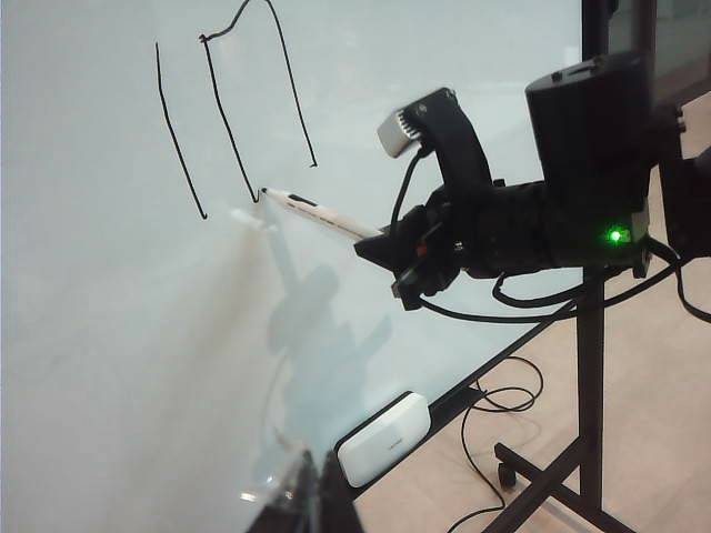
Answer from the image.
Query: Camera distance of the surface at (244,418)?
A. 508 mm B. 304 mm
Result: A
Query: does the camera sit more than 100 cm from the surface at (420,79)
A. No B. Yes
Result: A
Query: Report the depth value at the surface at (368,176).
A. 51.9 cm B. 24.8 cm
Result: A
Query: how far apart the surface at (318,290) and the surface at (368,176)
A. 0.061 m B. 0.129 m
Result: B
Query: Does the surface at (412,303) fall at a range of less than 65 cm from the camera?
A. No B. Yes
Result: B
